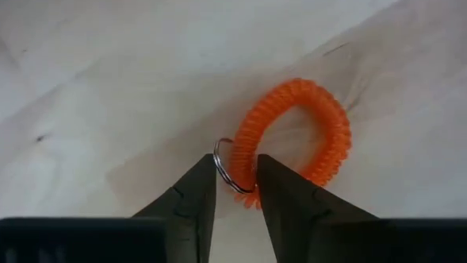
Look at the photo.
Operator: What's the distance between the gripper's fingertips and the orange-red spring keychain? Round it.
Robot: 4 cm.
